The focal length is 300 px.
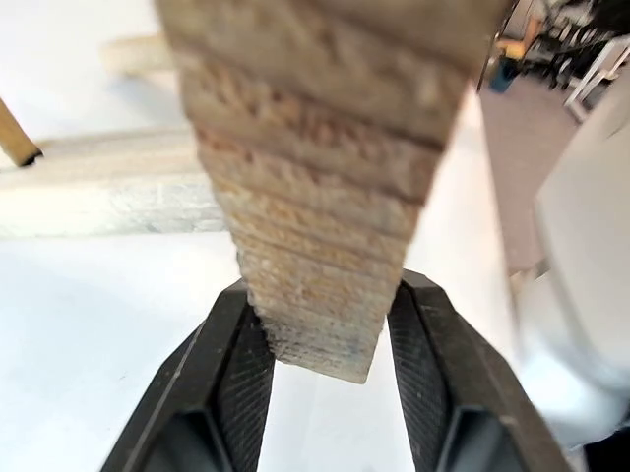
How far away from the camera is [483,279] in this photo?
0.214 metres

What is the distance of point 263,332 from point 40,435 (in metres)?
0.106

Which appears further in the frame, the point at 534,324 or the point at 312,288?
the point at 534,324

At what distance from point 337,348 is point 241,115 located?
5.8 cm

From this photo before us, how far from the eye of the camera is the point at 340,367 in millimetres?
85

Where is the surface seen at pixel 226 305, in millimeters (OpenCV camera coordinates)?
(-22, 12, 69)

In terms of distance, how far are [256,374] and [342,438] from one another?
7.3 cm

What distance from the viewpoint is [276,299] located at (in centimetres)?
6.6

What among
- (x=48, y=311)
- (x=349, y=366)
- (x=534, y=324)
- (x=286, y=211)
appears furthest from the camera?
(x=534, y=324)

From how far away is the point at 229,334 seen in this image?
6.2 centimetres

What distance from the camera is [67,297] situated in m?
0.141

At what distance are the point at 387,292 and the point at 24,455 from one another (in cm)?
14.2

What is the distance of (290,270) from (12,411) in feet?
0.439

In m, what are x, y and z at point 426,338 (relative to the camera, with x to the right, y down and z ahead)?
(0.021, 0.017, 0.062)

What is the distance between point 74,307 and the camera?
0.139m

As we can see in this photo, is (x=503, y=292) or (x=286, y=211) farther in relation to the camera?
(x=503, y=292)

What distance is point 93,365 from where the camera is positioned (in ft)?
0.414

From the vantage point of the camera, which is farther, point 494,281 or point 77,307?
point 494,281

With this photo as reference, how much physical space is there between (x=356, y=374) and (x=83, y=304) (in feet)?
0.441

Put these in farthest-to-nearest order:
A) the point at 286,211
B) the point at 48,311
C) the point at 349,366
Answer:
the point at 48,311 → the point at 349,366 → the point at 286,211

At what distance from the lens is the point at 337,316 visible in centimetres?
6.7

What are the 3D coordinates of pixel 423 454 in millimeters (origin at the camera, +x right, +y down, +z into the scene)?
(22, 44, 65)

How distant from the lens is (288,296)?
6.5cm
